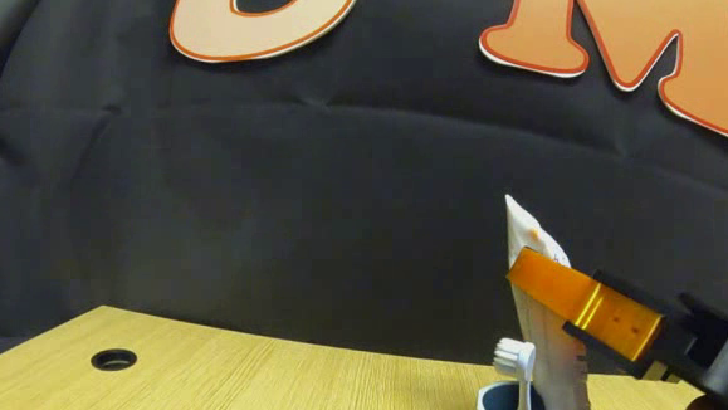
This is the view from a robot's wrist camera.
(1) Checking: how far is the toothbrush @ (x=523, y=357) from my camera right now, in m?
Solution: 0.187 m.
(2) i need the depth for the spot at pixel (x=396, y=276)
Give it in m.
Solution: 0.493 m.
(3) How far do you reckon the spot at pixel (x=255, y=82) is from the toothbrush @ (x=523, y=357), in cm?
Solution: 45.8 cm.
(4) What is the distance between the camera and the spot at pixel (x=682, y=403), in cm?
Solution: 38.2 cm.
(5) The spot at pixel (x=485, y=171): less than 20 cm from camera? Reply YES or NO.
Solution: NO.
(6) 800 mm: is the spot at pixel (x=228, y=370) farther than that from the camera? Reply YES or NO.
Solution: NO.
